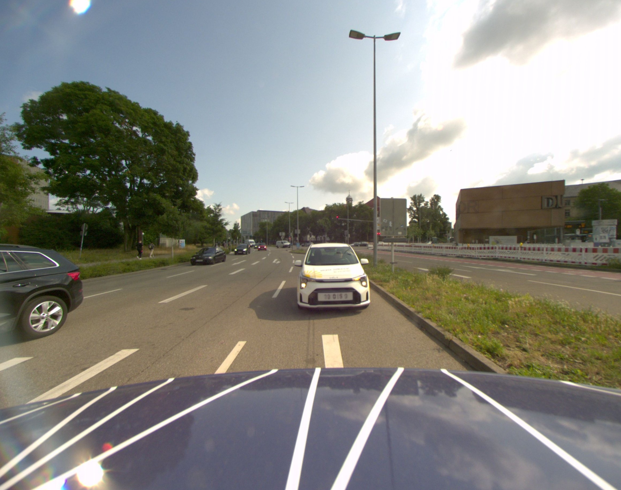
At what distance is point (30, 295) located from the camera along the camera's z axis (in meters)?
4.20

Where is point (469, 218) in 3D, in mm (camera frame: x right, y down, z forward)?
(18298, -3072, 27454)

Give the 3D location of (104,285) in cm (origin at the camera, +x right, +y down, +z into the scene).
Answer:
(-906, 181, 1115)

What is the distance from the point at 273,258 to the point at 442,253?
1812 centimetres

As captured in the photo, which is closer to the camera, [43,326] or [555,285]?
[43,326]

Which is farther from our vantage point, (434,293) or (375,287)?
(375,287)

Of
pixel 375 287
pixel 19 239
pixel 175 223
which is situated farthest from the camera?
pixel 19 239

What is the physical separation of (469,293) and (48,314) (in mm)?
9745

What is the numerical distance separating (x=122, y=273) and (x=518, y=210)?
35.0m

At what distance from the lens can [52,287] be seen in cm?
456

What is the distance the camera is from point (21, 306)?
405 cm

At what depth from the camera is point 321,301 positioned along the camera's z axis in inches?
173

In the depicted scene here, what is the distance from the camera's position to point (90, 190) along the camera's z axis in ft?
89.4

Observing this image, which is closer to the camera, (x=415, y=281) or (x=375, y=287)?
(x=375, y=287)

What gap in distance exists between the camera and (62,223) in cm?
3372

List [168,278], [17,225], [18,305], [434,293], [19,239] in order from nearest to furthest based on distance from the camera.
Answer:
[18,305], [434,293], [17,225], [168,278], [19,239]

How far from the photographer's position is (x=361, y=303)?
4.42m

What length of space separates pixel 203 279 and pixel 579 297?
46.3 feet

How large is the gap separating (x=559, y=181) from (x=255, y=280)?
31.2m

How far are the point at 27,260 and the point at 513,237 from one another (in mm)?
34834

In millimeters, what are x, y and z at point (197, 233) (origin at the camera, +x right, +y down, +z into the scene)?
(-28870, -3000, 64169)

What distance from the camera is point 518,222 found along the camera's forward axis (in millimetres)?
25307

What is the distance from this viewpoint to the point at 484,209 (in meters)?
26.7
